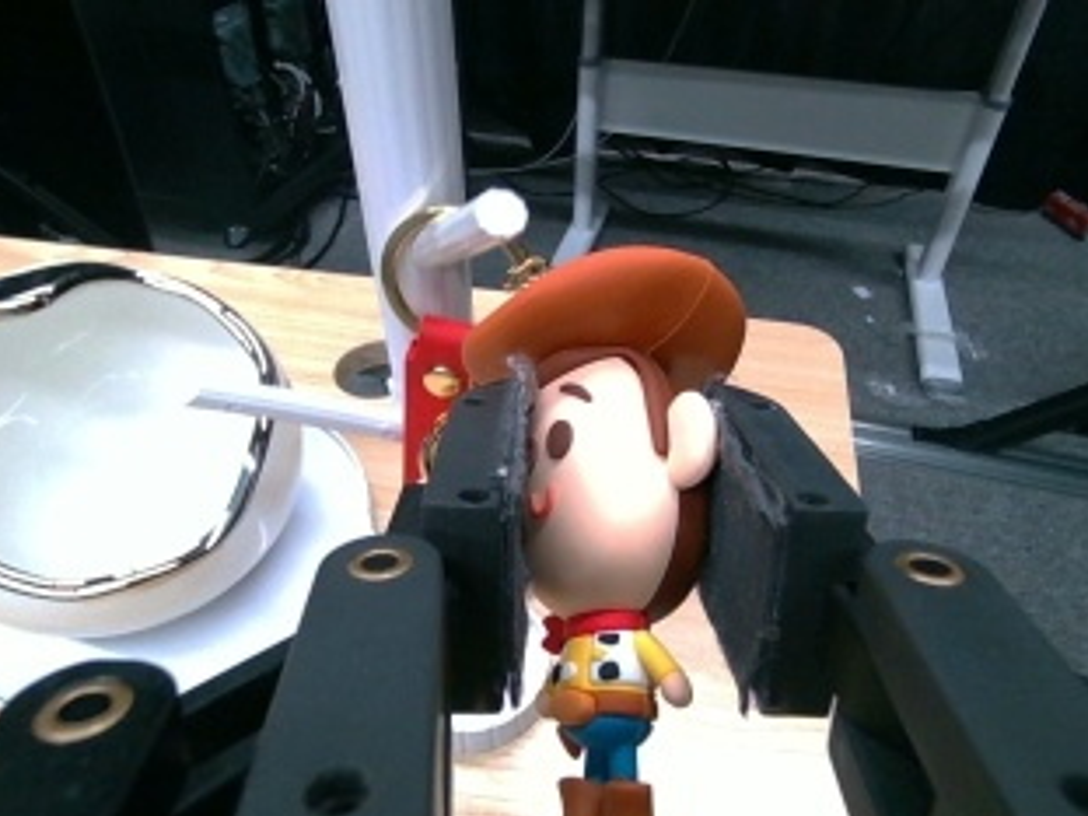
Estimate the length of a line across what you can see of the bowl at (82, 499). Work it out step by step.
Physical size ≈ 12.5 cm
Edges: (83, 264), (83, 635)
Apparent size = 635 − 264 = 371 px
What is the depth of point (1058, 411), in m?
1.104
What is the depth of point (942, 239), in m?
1.444
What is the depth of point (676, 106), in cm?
146.1
